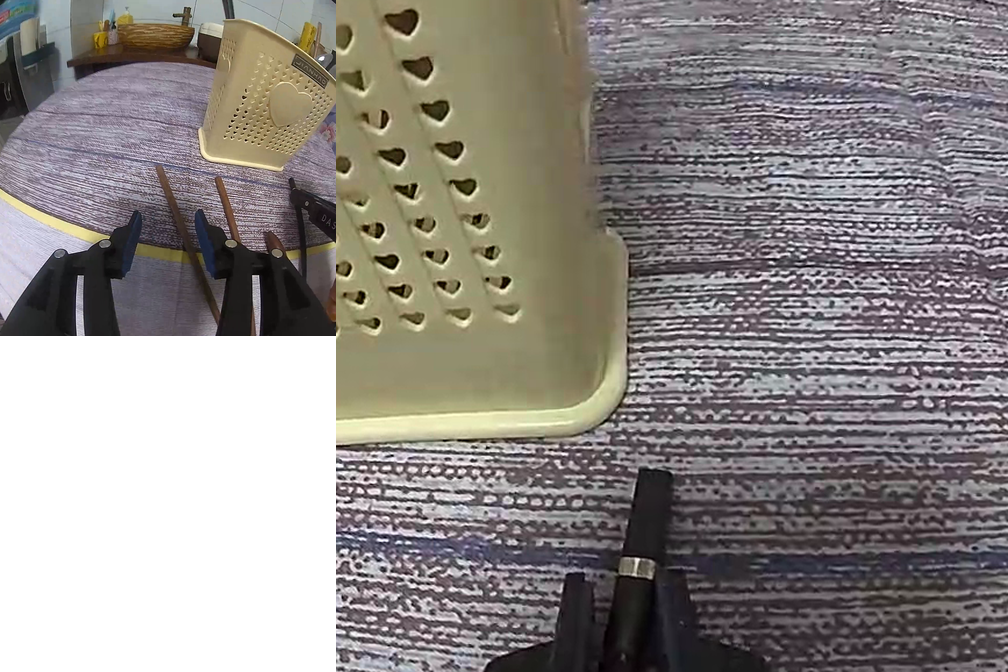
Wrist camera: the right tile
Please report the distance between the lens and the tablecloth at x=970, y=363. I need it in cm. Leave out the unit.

15.3

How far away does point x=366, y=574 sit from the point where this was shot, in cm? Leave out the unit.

12.9

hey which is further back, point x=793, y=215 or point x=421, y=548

point x=793, y=215

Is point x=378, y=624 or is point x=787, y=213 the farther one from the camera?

point x=787, y=213

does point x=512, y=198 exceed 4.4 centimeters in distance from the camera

yes

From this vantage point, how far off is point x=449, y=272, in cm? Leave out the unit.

11.2

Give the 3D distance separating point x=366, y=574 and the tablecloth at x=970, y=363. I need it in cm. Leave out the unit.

13.9

